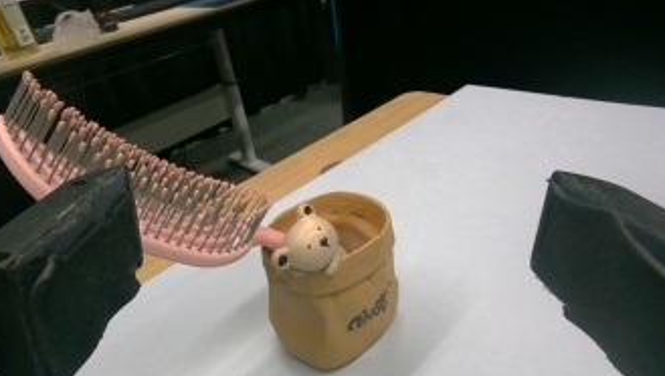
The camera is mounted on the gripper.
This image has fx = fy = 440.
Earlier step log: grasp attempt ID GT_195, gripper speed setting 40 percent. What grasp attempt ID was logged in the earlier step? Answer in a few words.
Grasp attempt ID GT_195

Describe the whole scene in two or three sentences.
A tan, sack-shaped container with a small bear figure on its rim stands on a white surface, and a pink hairbrush extends from it to the left. Two dark gripper jaws come in from the left and right edges. Behind them are a wooden table edge and another table with a few items on it, against a dark background.

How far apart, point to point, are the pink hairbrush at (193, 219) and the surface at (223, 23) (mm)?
roughly 1077 mm

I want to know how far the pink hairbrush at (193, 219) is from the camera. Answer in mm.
Roughly 188 mm from the viewpoint.

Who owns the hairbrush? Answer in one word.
Unknown

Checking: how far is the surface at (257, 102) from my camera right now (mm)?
I'd estimate 2428 mm.

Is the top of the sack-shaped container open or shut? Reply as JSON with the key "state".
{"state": "open"}

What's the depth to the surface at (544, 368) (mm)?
The camera is 244 mm from the surface at (544, 368).

